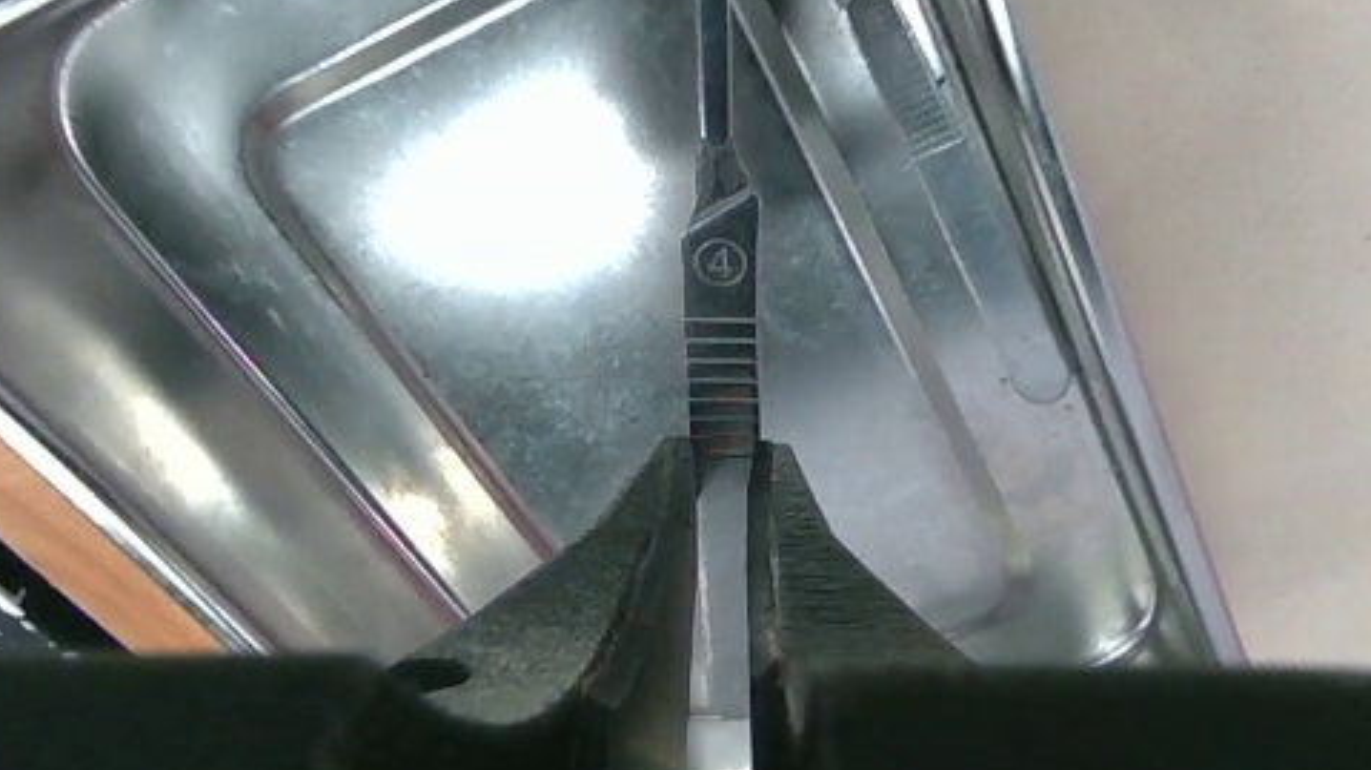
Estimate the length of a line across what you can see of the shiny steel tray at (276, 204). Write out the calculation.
Real span ≈ 16.9 cm
Edges: (37, 464), (1036, 106)
Span in pixels = √((1036 - 37)² + (464 - 106)²) = 1061 px
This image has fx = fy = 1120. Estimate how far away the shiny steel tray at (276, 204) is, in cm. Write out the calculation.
Distance = focal length · real span / span in pixels = 1120 · 16.9 / 1061 = 17.8 cm
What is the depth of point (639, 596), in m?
0.092
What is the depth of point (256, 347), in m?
0.209
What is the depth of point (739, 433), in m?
0.141
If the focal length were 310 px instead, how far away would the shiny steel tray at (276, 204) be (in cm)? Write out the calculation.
Distance = focal length · real span / span in pixels = 310 · 16.9 / 1061 = 4.9 cm
